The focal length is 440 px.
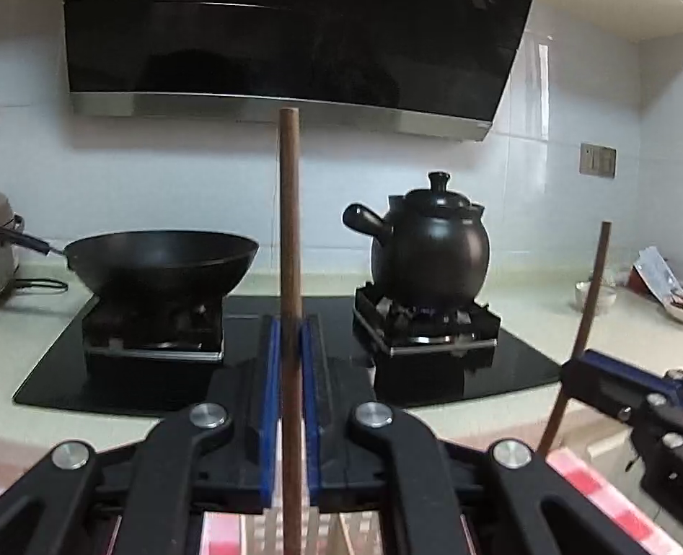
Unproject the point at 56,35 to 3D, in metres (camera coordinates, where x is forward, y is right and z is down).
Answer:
(0.724, -0.622, -0.520)

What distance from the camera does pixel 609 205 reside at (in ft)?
4.05

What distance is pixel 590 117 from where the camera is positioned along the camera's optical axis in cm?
114.1

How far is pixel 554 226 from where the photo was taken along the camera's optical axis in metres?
1.19

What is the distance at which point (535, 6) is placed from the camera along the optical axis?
1007 millimetres

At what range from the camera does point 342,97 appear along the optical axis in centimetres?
82.0

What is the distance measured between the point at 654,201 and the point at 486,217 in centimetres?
67.0

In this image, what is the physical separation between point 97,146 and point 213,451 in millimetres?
948

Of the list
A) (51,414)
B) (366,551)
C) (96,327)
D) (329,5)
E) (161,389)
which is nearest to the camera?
(366,551)

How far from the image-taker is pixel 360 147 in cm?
98.5

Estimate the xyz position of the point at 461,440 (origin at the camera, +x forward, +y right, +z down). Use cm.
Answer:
(49.6, 14.5, 19.6)

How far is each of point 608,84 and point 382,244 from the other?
1037 mm

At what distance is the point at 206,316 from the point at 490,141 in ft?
2.74

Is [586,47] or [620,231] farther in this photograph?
[620,231]

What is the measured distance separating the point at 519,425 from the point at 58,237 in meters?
0.95

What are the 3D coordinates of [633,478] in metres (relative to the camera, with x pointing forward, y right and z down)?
(0.727, 0.627, 0.444)

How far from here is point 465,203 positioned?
715 millimetres

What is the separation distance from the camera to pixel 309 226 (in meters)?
1.00

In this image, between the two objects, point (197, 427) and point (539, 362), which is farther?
point (539, 362)

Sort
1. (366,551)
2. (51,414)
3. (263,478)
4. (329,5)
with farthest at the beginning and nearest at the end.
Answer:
1. (329,5)
2. (51,414)
3. (366,551)
4. (263,478)

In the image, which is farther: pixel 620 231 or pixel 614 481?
pixel 620 231

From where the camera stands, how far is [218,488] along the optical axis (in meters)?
0.07

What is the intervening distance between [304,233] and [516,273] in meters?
0.61
